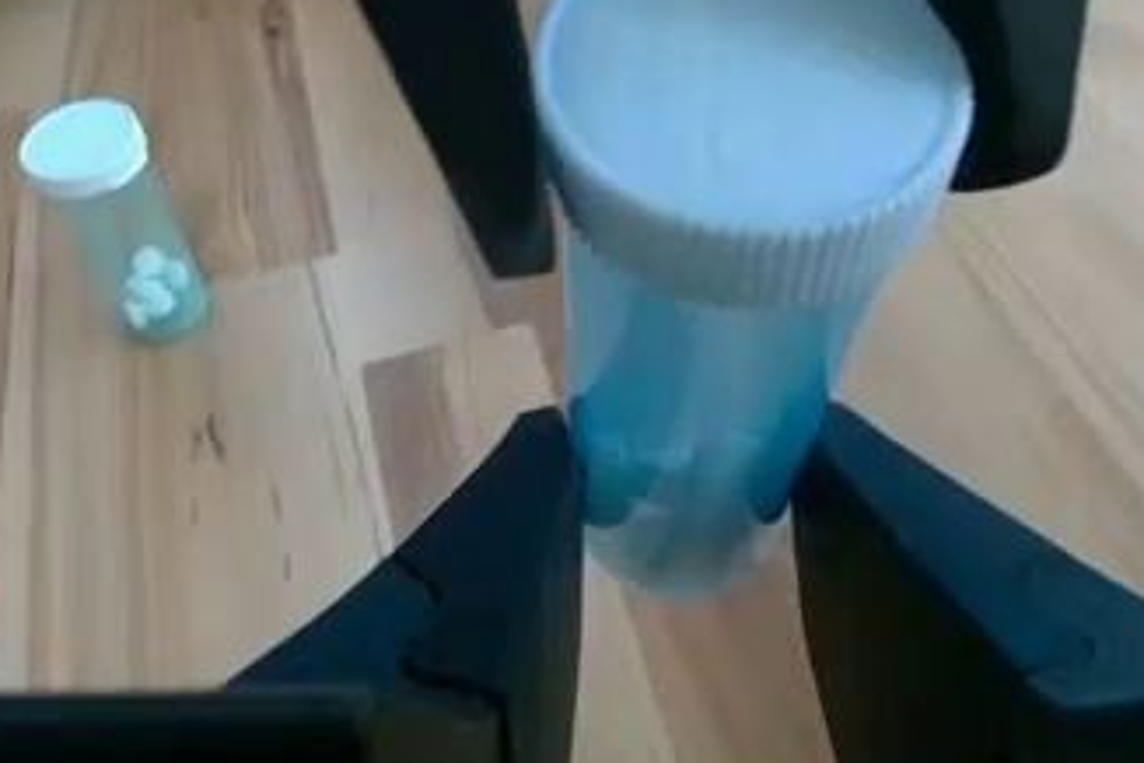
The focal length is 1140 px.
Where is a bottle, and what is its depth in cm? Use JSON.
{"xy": [85, 148], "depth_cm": 25.1}
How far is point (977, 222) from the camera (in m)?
0.303
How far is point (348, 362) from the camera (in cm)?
28.3
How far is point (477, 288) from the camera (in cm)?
29.7
